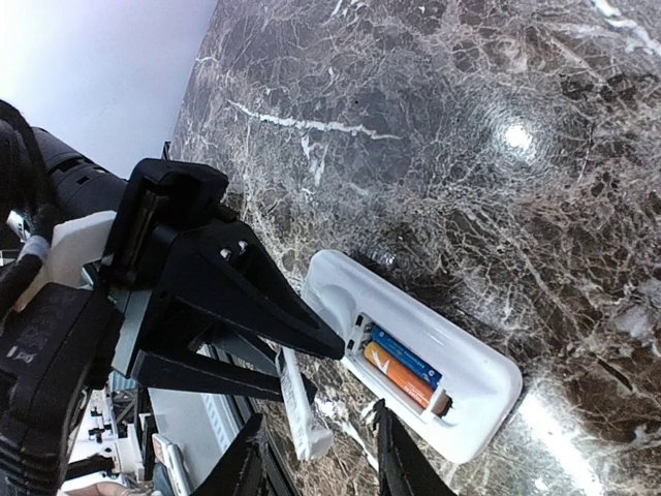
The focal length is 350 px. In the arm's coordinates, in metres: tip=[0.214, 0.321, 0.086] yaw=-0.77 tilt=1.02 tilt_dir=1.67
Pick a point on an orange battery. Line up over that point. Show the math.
Orange battery: at (414, 386)
Going straight down, the gripper lands at: (322, 427)
Offset right in the image: about -0.010 m, ignoring height (the point only appears right of the landing spot because of the viewpoint)
Offset up in the image: about 0.000 m
Image right, in the arm's axes = (cos(yaw), sin(yaw)) = (cos(-0.77), sin(-0.77)) = (0.718, -0.696)
Image up, in the arm's axes = (-sin(yaw), cos(yaw)) = (0.696, 0.718)
Move = offset right * image right + offset up * image up = -0.010 * (0.718, -0.696) + 0.000 * (0.696, 0.718) = (-0.007, 0.007) m
Target = tip + move = (0.214, 0.321) + (-0.007, 0.007) = (0.207, 0.328) m
Distance to move = sqrt((-0.007)^2 + 0.007^2) = 0.010 m
Already lined up (within 0.02 m)? 0.010 < 0.02, so yes
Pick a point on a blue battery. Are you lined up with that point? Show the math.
Blue battery: at (386, 341)
Going straight down, the gripper lands at: (322, 427)
Offset right in the image: about -0.025 m, ignoring height (the point only appears right of the landing spot because of the viewpoint)
Offset up in the image: about 0.019 m
Image right, in the arm's axes = (cos(yaw), sin(yaw)) = (cos(-0.77), sin(-0.77)) = (0.718, -0.696)
Image up, in the arm's axes = (-sin(yaw), cos(yaw)) = (0.696, 0.718)
Move = offset right * image right + offset up * image up = -0.025 * (0.718, -0.696) + 0.019 * (0.696, 0.718) = (-0.005, 0.031) m
Target = tip + move = (0.214, 0.321) + (-0.005, 0.031) = (0.209, 0.352) m
Distance to move = sqrt((-0.005)^2 + 0.031^2) = 0.031 m
Lined up (within 0.02 m)? 0.031 >= 0.02, so no
